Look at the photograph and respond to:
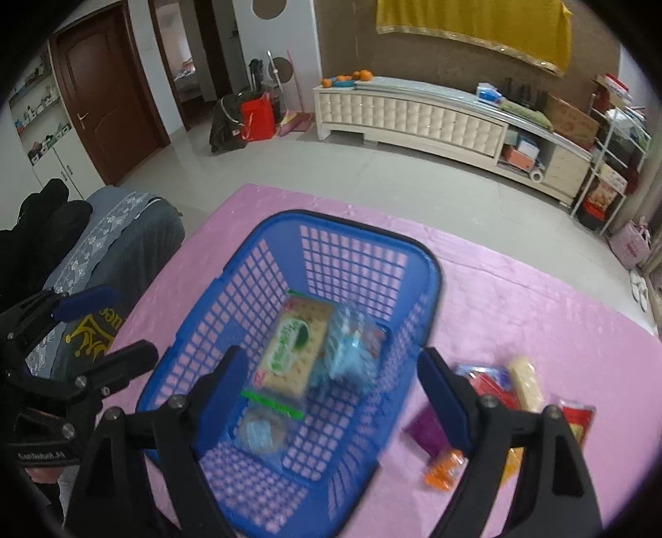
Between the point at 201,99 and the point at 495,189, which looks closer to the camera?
the point at 495,189

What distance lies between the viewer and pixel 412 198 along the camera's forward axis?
1.11m

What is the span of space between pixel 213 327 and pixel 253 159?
5.157 feet

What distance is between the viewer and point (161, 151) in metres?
2.01

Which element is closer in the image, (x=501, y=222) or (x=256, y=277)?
(x=256, y=277)

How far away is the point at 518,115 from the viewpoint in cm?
84.3

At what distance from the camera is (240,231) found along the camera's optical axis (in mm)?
429

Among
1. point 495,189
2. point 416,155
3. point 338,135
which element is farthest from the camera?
point 338,135

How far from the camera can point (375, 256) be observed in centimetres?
23.7

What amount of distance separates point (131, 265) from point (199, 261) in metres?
0.32

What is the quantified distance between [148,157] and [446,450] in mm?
3229

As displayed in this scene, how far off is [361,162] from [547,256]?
110.6 cm

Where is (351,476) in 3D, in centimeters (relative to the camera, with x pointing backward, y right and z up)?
(-12.3, 1.3, -12.1)

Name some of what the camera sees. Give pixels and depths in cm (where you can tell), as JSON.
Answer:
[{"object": "small round wrapped snack", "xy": [261, 433], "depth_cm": 22.6}, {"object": "grey cover", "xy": [112, 248]}, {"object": "clear blue-tinted packet", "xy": [352, 344]}, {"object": "blue plastic basket", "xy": [344, 226], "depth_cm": 23.1}, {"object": "green-and-cream cracker packet", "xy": [294, 352], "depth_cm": 24.8}]

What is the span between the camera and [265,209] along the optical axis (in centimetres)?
45.8

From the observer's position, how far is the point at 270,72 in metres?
1.42

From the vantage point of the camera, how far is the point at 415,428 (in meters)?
0.23

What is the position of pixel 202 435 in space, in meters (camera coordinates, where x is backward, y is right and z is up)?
(-0.062, -0.041, -0.049)
